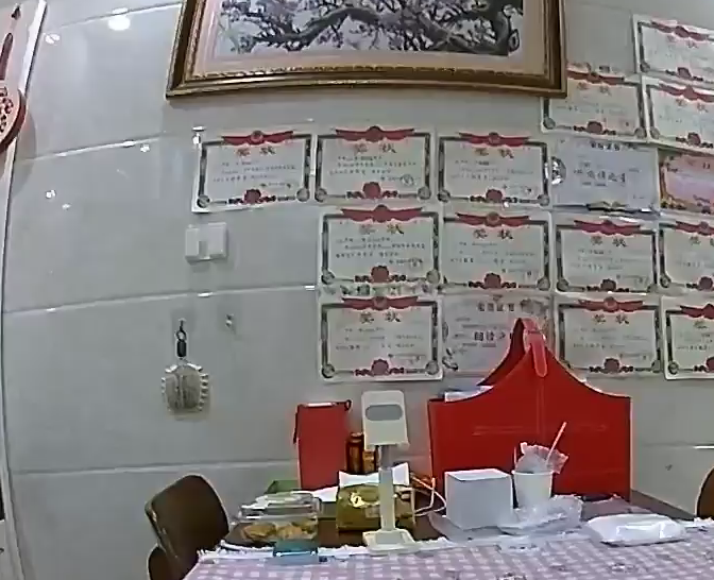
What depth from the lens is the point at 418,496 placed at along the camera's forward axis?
1.24m

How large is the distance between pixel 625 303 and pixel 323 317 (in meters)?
0.70

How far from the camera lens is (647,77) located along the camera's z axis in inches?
60.58

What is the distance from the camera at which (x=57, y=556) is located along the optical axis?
1.42 m

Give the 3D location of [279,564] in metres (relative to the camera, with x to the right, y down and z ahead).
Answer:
(-0.116, 0.366, 0.843)

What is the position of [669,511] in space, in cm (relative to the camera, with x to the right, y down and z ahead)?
(55.7, 38.4, 102.8)

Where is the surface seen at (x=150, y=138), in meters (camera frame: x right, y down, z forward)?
(-0.511, -0.388, 1.534)

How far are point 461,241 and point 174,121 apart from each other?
0.76 meters

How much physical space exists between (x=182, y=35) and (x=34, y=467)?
43.20 inches

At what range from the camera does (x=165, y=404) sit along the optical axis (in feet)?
4.78

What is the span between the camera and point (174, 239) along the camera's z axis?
1503mm

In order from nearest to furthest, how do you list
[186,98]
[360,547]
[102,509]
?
1. [360,547]
2. [102,509]
3. [186,98]

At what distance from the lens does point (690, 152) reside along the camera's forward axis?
1512mm

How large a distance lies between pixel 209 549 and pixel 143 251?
2.480ft

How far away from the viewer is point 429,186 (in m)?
1.51

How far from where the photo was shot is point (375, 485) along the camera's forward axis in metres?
1.07

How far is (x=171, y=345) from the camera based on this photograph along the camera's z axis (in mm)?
1475

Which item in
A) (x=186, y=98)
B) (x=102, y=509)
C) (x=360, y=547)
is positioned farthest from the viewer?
(x=186, y=98)

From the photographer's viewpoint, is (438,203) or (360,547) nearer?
(360,547)

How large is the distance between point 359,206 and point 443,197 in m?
0.19

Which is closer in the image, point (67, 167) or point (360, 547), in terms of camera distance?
point (360, 547)

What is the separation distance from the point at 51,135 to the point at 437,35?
0.98 meters

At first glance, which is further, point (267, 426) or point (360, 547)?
point (267, 426)
